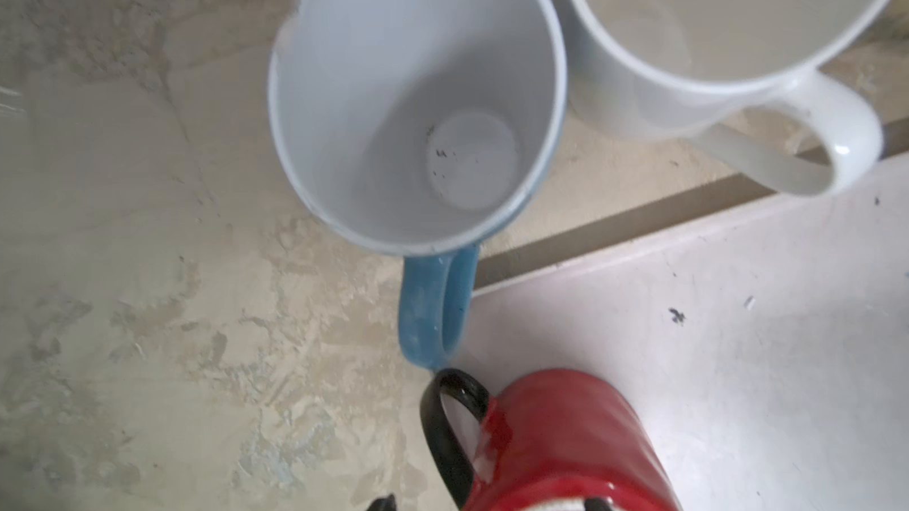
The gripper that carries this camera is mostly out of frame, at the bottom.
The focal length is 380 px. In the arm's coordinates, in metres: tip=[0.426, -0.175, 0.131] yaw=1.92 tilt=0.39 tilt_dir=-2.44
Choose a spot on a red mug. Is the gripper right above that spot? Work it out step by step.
Red mug: at (565, 450)
Where the gripper would land: (521, 347)
Offset right in the image ≈ 0.020 m
Offset up in the image ≈ -0.015 m
Image right, in the arm's axes = (cos(yaw), sin(yaw)) = (cos(1.92), sin(1.92)) = (-0.342, 0.940)
Image up, in the arm's axes = (-sin(yaw), cos(yaw)) = (-0.940, -0.342)
Move = offset right × image right + offset up × image up = 0.020 × (-0.342, 0.940) + (-0.015) × (-0.940, -0.342) = (0.007, 0.024) m
New position = tip + move = (0.426, -0.175) + (0.007, 0.024) = (0.433, -0.151) m
Length of the move = √(0.007² + 0.024²) = 0.025 m
Lined up (within 0.02 m)? 0.025 ≥ 0.02, so no
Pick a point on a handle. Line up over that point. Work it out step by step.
Handle: at (452, 383)
Where the gripper would land: (521, 347)
Offset right in the image ≈ -0.035 m
Offset up in the image ≈ -0.016 m
Image right, in the arm's axes = (cos(yaw), sin(yaw)) = (cos(1.92), sin(1.92)) = (-0.342, 0.940)
Image up, in the arm's axes = (-sin(yaw), cos(yaw)) = (-0.940, -0.342)
Move = offset right × image right + offset up × image up = -0.035 × (-0.342, 0.940) + (-0.016) × (-0.940, -0.342) = (0.027, -0.027) m
New position = tip + move = (0.426, -0.175) + (0.027, -0.027) = (0.453, -0.202) m
Length of the move = √(0.027² + (-0.027)²) = 0.038 m
Lined up before the move (within 0.02 m)? 0.038 ≥ 0.02, so no
